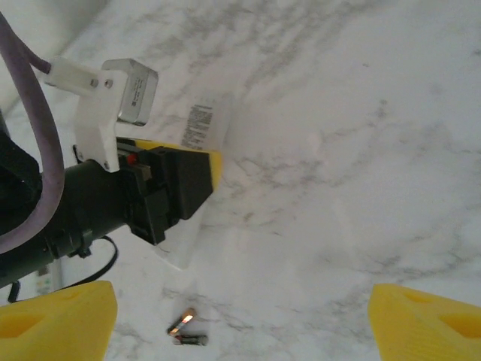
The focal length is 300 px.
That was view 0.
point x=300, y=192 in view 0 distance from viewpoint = 27 cm
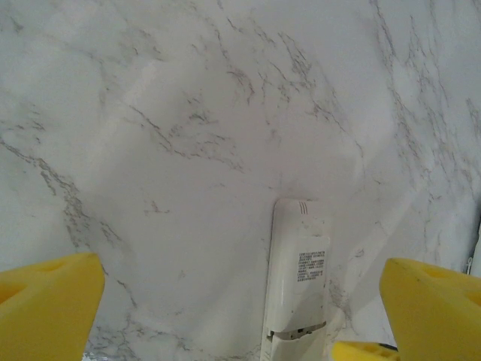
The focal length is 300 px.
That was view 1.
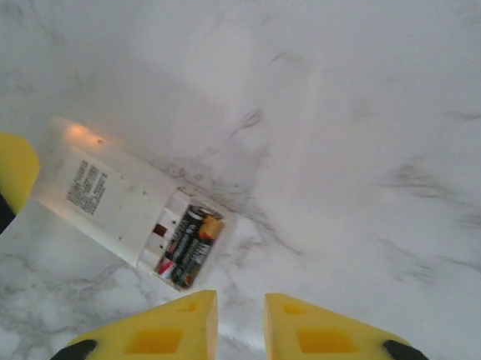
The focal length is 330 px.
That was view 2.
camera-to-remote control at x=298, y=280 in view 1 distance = 21 cm
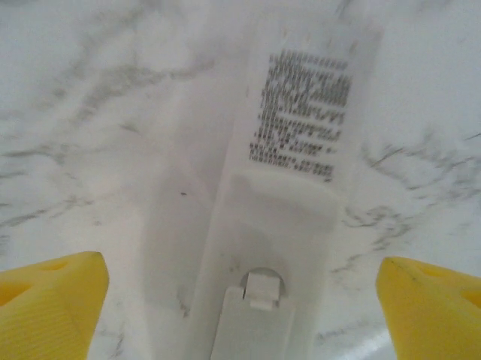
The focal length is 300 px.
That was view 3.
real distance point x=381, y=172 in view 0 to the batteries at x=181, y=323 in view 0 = 25 cm
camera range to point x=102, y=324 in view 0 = 9 cm
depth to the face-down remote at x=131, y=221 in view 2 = 18 cm
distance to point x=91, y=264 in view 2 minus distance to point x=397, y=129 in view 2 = 4 cm
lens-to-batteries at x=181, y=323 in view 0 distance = 32 cm
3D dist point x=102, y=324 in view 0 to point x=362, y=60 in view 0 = 26 cm
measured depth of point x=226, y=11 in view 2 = 19 cm
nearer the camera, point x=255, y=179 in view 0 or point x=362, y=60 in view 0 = point x=362, y=60 in view 0
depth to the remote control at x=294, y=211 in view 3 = 11 cm
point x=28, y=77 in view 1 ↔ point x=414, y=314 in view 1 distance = 18 cm
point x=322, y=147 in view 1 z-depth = 24 cm
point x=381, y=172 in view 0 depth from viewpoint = 23 cm
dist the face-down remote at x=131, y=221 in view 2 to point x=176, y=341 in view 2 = 12 cm
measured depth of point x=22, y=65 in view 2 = 22 cm
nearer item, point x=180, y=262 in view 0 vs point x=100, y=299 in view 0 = point x=100, y=299 in view 0
